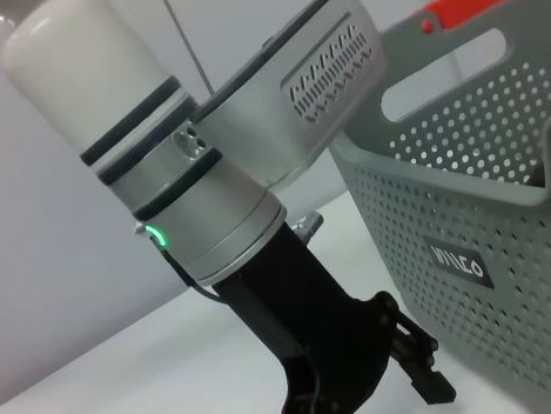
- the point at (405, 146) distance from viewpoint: 20.6 inches.
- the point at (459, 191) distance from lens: 11.8 inches.
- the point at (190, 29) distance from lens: 28.7 inches.
